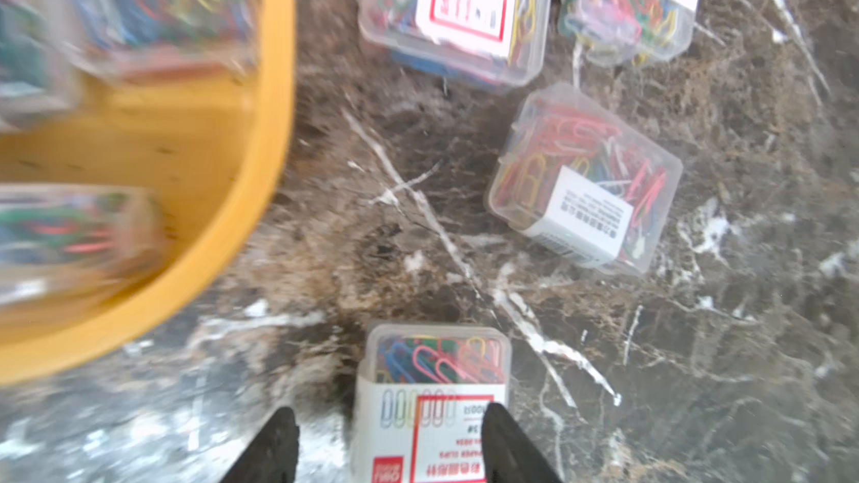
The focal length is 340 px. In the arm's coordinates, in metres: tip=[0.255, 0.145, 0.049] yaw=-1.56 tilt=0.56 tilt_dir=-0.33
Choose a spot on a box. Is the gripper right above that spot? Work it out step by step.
Box: at (431, 402)
Spot straight below the gripper: (381, 397)
Offset right in the image ≈ 0.017 m
Offset up in the image ≈ -0.003 m
Image right, in the arm's axes = (cos(yaw), sin(yaw)) = (cos(-1.56), sin(-1.56)) = (0.011, -1.000)
Image up, in the arm's axes = (-sin(yaw), cos(yaw)) = (1.000, 0.011)
Move = offset right · image right + offset up · image up = 0.017 · (0.011, -1.000) + (-0.003) · (1.000, 0.011) = (-0.003, -0.017) m
Goal = tip + move = (0.255, 0.145) + (-0.003, -0.017) = (0.252, 0.128) m
Distance to move = √((-0.003)² + (-0.017)²) = 0.017 m
Lined up (within 0.02 m)? 0.017 < 0.02, so yes
